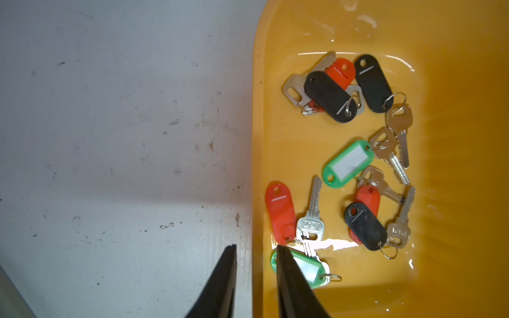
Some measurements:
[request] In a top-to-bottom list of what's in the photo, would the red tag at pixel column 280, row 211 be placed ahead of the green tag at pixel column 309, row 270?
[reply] yes
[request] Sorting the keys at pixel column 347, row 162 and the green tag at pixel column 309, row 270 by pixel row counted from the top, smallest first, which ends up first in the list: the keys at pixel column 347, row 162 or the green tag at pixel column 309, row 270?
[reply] the keys
